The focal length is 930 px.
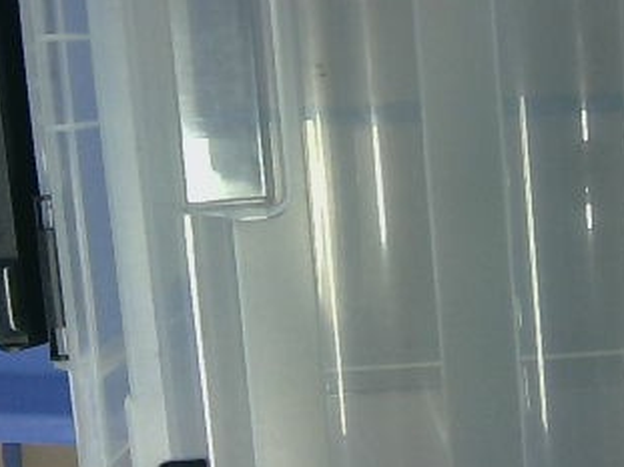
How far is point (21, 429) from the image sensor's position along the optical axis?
0.48m

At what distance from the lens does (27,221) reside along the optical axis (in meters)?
0.33

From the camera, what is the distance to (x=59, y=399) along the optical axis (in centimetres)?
48.2

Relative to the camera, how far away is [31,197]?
32.9 cm

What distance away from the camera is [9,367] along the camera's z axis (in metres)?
0.50

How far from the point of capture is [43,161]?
1.015ft

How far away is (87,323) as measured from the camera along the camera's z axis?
1.026 feet

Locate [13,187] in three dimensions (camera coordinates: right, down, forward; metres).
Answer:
(-0.100, -0.016, 0.326)

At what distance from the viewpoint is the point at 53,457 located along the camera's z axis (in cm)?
50.7

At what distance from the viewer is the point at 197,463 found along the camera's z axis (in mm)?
147
